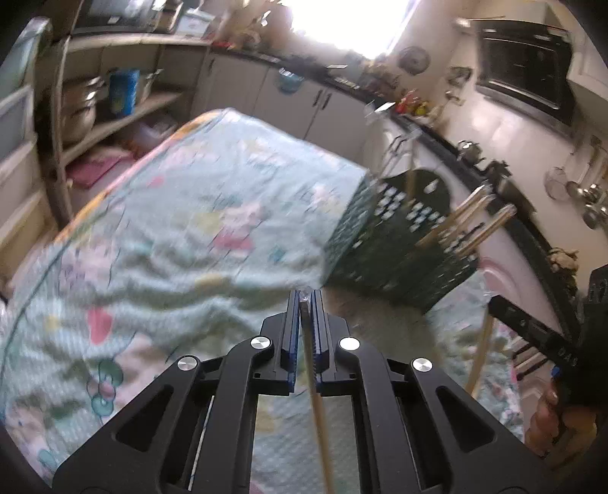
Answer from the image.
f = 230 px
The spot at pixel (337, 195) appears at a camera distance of 17.3 inches.
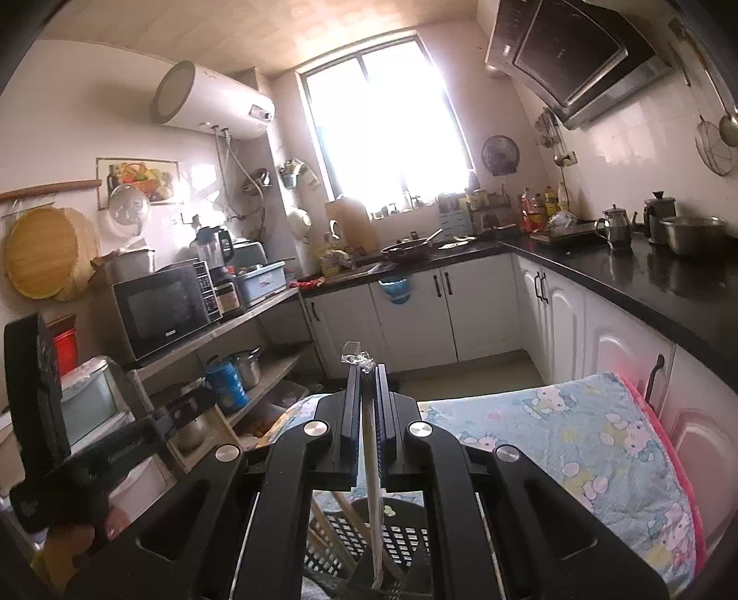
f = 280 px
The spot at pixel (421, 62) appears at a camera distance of 66.9 inches.
